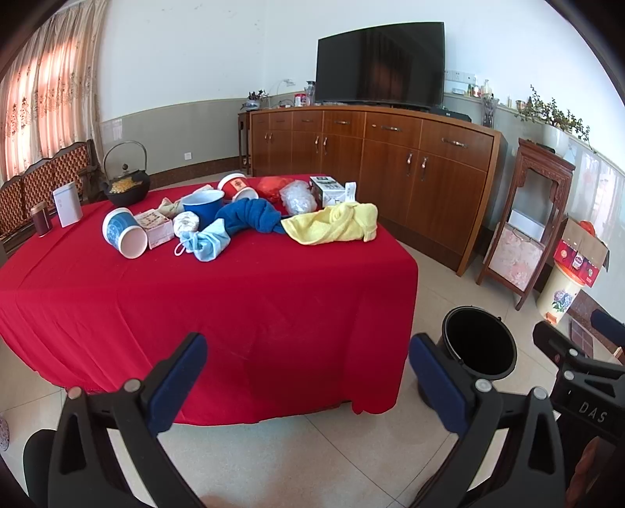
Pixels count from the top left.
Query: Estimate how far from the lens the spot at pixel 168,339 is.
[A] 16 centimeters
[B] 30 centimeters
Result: B
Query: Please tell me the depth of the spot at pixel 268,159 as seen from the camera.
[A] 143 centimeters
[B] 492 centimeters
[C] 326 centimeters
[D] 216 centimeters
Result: D
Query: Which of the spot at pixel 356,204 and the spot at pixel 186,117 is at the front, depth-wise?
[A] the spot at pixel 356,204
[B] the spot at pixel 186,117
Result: A
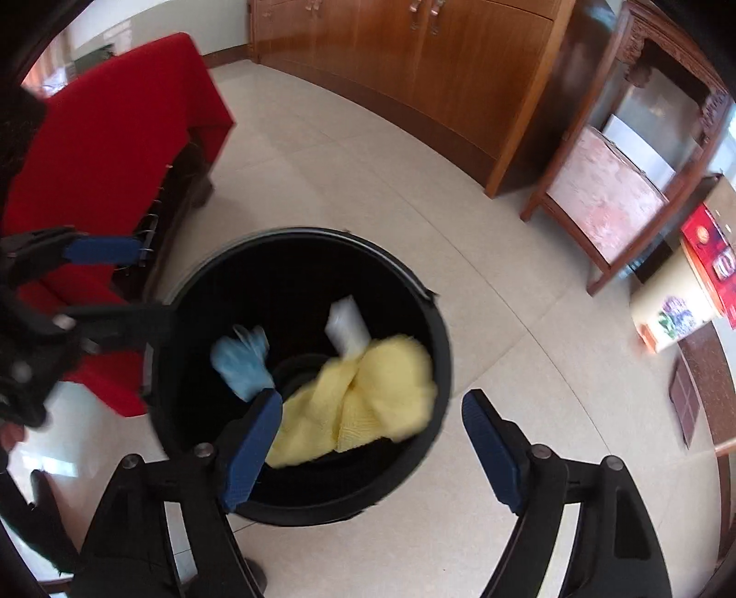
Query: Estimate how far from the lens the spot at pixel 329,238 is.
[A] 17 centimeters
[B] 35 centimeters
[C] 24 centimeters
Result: C
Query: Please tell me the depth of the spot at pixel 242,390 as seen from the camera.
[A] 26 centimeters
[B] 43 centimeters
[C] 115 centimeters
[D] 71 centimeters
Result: A
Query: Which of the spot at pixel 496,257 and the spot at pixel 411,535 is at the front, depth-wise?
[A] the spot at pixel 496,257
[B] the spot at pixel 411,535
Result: B
